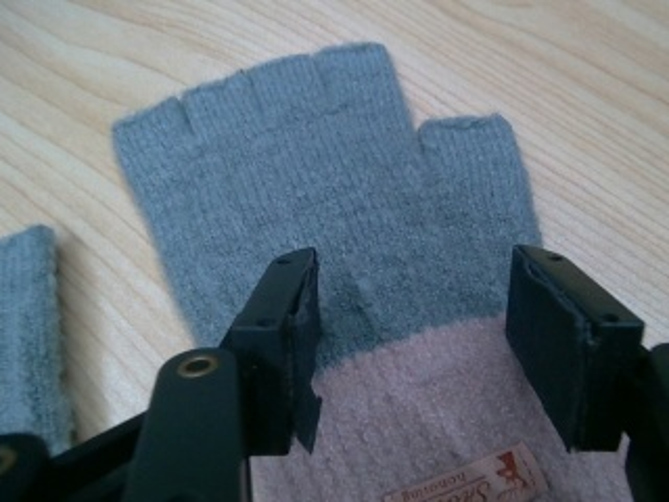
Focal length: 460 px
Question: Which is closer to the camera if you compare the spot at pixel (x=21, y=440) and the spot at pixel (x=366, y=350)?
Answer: The spot at pixel (x=21, y=440).

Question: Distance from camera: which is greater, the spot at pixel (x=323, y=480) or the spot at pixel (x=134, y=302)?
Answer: The spot at pixel (x=134, y=302).

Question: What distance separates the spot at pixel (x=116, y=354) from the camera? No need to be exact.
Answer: 12 centimetres.

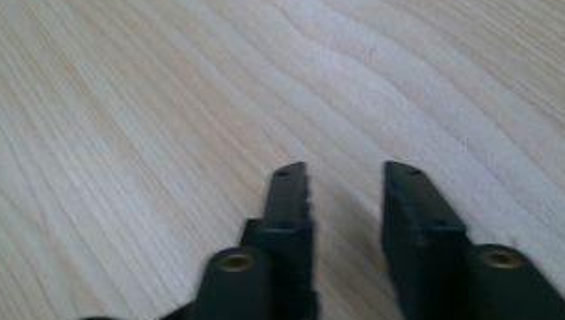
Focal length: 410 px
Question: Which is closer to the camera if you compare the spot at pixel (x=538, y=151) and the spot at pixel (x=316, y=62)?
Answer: The spot at pixel (x=538, y=151).

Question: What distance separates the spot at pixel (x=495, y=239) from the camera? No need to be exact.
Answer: 11 centimetres.

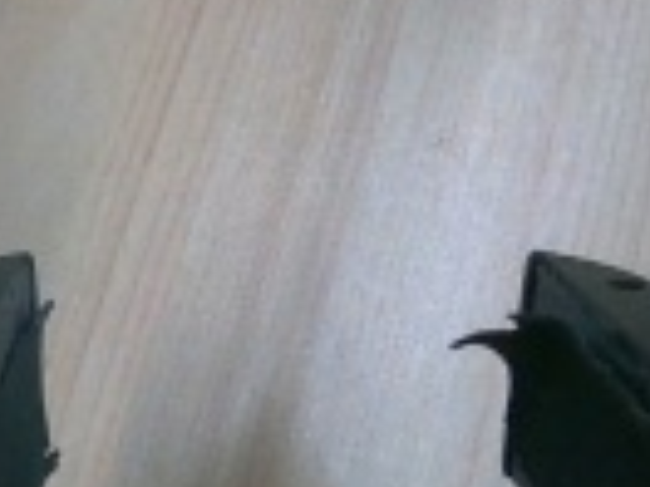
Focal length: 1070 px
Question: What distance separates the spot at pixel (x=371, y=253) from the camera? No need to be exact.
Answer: 15 centimetres.

